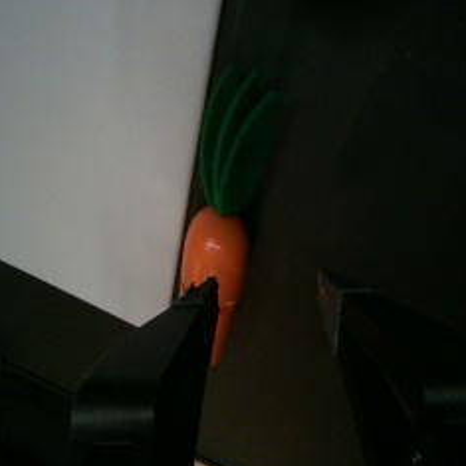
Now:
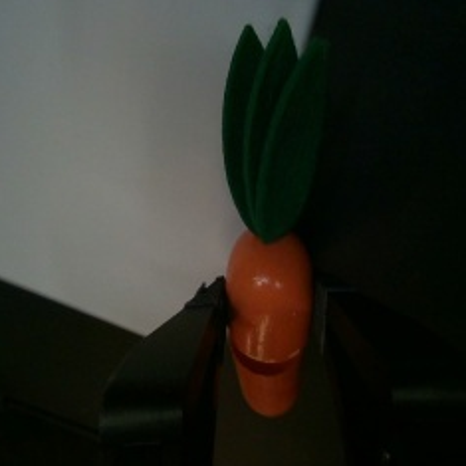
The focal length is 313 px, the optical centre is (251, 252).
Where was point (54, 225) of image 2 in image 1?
[36, 216]
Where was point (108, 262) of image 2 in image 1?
[76, 248]
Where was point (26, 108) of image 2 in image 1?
[14, 128]
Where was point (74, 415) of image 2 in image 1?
[55, 376]
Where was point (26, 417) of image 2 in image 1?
[18, 375]
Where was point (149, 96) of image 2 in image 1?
[99, 125]
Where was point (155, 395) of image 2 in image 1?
on the gripper
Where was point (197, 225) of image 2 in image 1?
[139, 223]
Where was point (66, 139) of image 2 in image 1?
[42, 153]
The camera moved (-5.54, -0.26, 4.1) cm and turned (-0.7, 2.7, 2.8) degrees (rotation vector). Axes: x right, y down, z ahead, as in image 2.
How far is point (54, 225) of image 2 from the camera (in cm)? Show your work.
In image 1: (36, 216)
Lens distortion: small, but non-square pixels can throw off triangulation
Depth ≈ 16.9 cm
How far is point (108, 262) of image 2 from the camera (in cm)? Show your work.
In image 1: (76, 248)
Lens distortion: small
Without the rotation = (76, 248) rotated by (0.7, -2.7, -2.8) degrees = (56, 253)
Shift in x = 56 - 108 = -52 px
Pixels from centre = 56 - 251 = -195 px
Depth = (focal length · move right - pixels from centre · move ahead) / shift = (313 · (-5.54) - (-195) · 4.1) / (-52) = (-1734.02 - (-799.5)) / (-52) = -934.52 / (-52) = 18.0 cm
